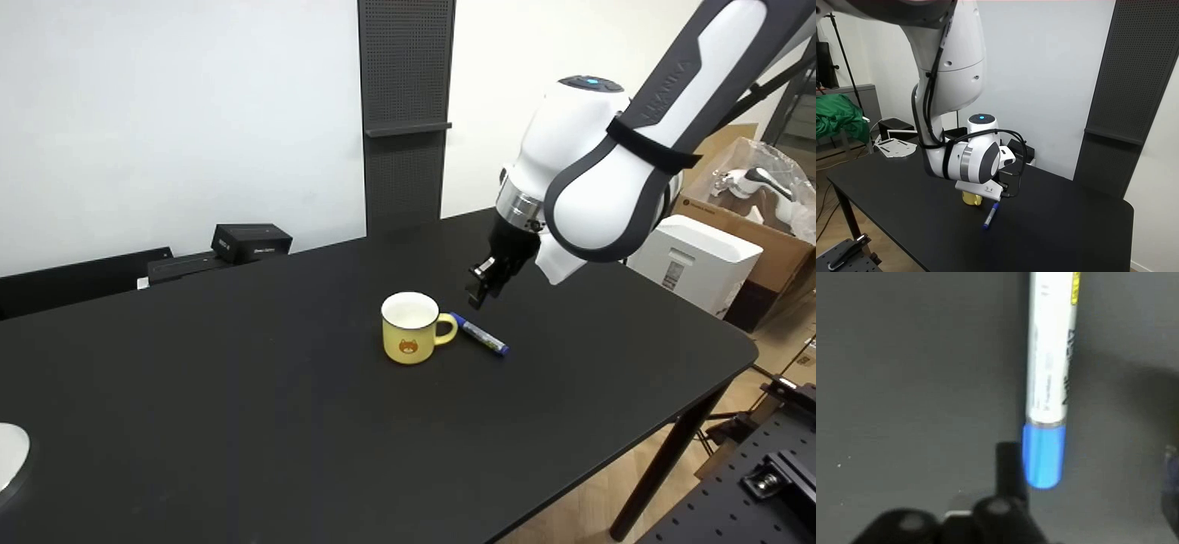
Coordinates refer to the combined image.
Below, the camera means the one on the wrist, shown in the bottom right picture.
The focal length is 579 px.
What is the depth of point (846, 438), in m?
0.28
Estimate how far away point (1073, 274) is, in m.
0.23
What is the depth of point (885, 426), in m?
0.27
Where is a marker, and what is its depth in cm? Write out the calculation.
Location: (1050, 325)
Edges: (1027, 341), (1073, 343)
Size in the image = √((1073 - 1027)² + (343 - 341)²) = 46 px
Physical size ≈ 2.0 cm
Depth = focal length × physical size / size in the image = 579 × 2.0 / 46 = 25.2 cm
